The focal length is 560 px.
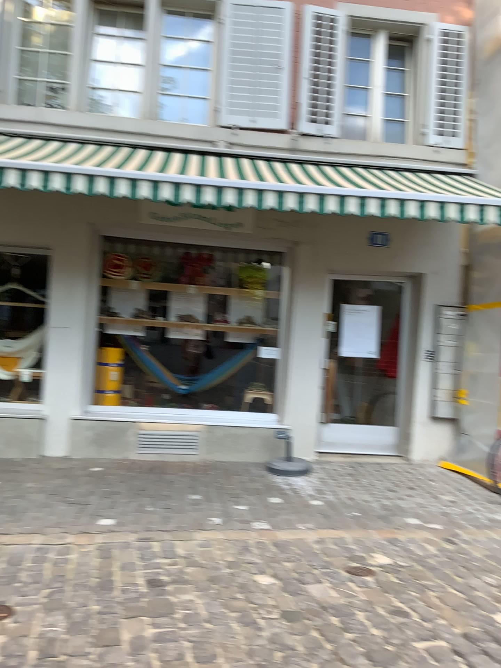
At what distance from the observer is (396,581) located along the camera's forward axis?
10.5 feet

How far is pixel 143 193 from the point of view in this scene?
4.48 meters

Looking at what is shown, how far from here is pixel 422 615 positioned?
9.26ft

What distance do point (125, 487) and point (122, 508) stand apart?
1.80 feet

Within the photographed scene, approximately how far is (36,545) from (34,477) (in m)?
1.50

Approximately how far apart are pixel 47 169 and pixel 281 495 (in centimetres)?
332

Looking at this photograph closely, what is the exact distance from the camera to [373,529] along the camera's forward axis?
4.04 m

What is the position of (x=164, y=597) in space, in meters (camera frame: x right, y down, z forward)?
(-0.44, 1.41, 2.90)

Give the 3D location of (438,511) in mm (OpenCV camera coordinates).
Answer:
(1523, 1490, 4492)

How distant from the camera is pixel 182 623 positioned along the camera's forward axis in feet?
8.67

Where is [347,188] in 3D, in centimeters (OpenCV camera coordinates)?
(83, -119, 477)

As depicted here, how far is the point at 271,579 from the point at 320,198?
2915 millimetres

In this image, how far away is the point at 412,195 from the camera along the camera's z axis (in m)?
4.72

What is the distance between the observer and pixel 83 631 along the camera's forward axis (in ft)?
8.40

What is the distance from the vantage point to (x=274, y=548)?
3.62 metres

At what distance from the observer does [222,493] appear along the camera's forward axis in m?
4.81

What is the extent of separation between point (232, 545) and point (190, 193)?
2708 millimetres
